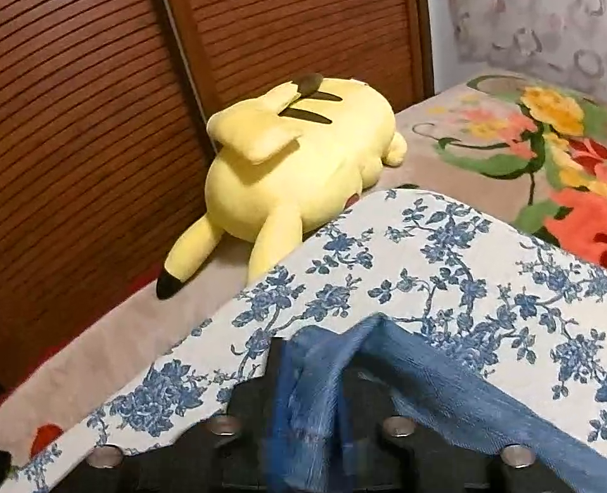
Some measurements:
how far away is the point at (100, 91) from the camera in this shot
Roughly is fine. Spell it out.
Twenty-four inches
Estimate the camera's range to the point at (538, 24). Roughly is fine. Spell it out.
Fifty-two inches
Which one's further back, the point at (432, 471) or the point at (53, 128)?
The point at (53, 128)
